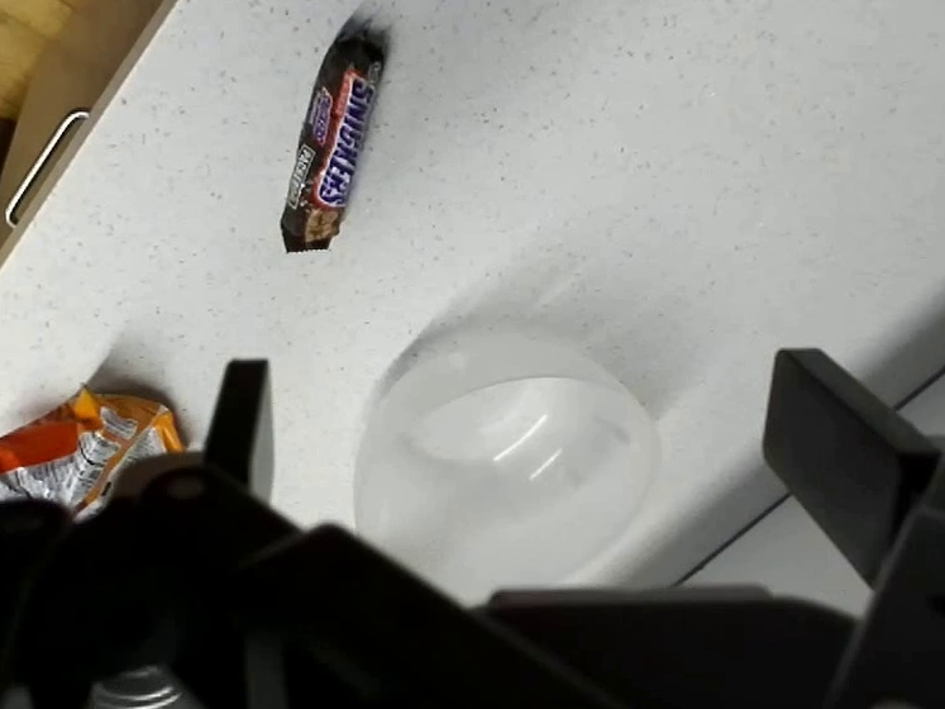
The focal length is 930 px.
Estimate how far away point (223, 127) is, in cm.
49.8
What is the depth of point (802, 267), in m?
0.63
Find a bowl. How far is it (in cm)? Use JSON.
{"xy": [510, 461], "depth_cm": 67.3}
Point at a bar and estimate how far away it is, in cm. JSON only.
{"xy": [335, 141], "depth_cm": 48.4}
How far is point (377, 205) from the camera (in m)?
0.54
